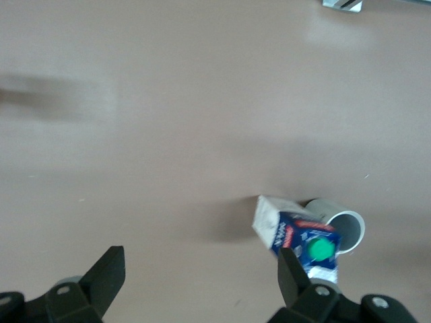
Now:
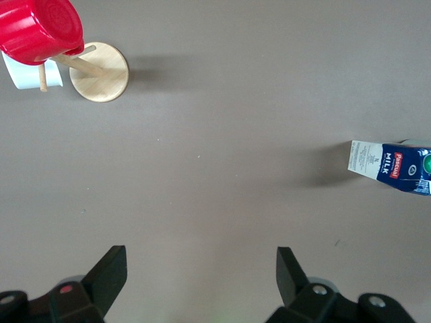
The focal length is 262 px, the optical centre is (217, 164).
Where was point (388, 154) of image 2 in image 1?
[283, 224]
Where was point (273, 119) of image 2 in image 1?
[173, 164]
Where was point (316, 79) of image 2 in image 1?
[224, 125]
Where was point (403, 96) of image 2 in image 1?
[315, 153]
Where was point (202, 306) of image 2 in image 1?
out of view
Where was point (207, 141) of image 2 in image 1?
[93, 183]
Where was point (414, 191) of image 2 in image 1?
hidden
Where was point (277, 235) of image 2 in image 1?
[171, 293]
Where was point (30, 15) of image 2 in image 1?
out of view
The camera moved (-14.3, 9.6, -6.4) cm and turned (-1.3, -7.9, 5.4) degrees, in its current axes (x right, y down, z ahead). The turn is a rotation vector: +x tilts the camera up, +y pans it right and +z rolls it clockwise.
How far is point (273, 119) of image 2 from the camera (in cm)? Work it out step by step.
In image 1: (173, 164)
Lens distortion: small
Without the rotation = (173, 164) rotated by (1.3, 7.9, -5.4) degrees = (209, 160)
Disparity in x = 209 - 273 = -64 px
Pixels from centre = 209 - 217 = -8 px
Depth = (focal length * move right - pixels from centre * move ahead) / disparity = (262 * (-14.3) - (-8) * (-6.4)) / (-64) = (-3746.6 - 51.2) / (-64) = -3797.8 / (-64) = 59.3 cm
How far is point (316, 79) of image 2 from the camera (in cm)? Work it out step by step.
In image 1: (224, 125)
Lens distortion: small
Without the rotation = (224, 125) rotated by (1.3, 7.9, -5.4) degrees = (256, 116)
Disparity in x = 256 - 316 = -60 px
Pixels from centre = 256 - 217 = 39 px
Depth = (focal length * move right - pixels from centre * move ahead) / disparity = (262 * (-14.3) - 39 * (-6.4)) / (-60) = (-3746.6 - (-249.6)) / (-60) = -3497 / (-60) = 58.3 cm
